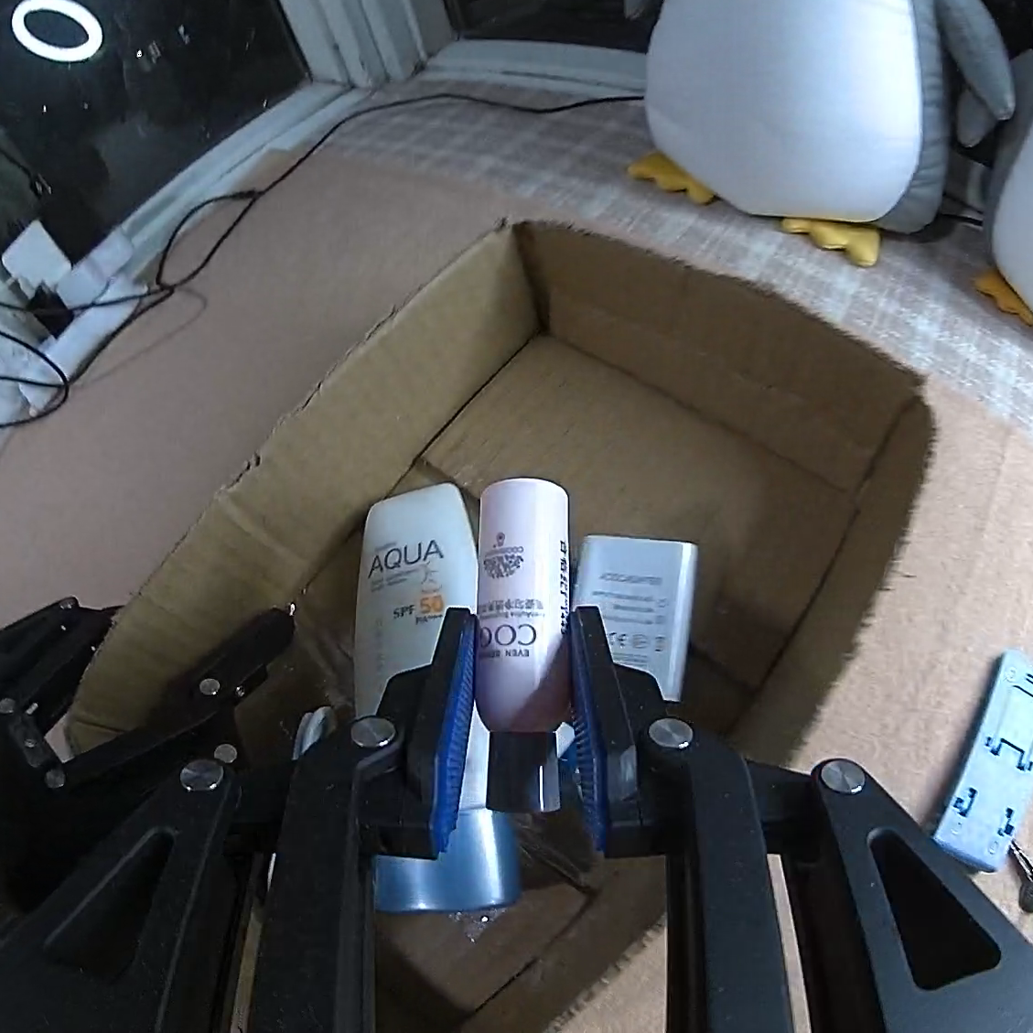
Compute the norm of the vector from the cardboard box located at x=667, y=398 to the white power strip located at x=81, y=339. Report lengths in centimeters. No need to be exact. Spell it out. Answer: forty-one centimetres
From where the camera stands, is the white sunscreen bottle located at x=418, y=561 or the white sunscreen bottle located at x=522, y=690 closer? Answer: the white sunscreen bottle located at x=522, y=690
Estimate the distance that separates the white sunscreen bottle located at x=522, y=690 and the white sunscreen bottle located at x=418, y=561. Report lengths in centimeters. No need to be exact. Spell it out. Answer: eight centimetres
